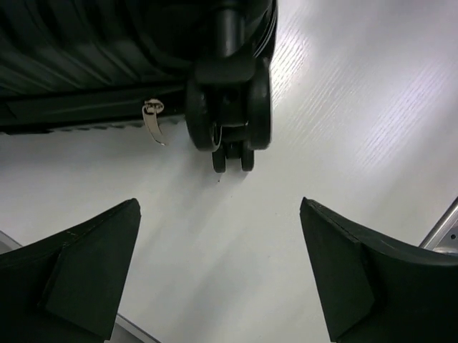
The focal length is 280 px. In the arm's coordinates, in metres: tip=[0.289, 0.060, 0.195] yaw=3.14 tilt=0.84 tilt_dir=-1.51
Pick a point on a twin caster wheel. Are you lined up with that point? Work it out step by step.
Twin caster wheel: at (229, 107)
Spot straight below the gripper: (236, 181)
Gap right in the image: about 0.006 m (measured parallel to the ground, though from here the point appears left of the landing spot)
Gap up in the image: about 0.052 m
Image right, in the arm's axes = (cos(yaw), sin(yaw)) = (cos(3.14), sin(3.14)) = (-1.000, 0.002)
Image up, in the arm's axes = (-sin(yaw), cos(yaw)) = (-0.002, -1.000)
Move = gap right * image right + gap up * image up = 0.006 * (-1.000, 0.002) + 0.052 * (-0.002, -1.000) = (-0.006, -0.052) m
Target = tip + move = (0.289, 0.060) + (-0.006, -0.052) = (0.283, 0.008) m
Distance to move = sqrt((-0.006)^2 + (-0.052)^2) = 0.052 m
Lined up (within 0.02 m)? 0.052 >= 0.02, so no
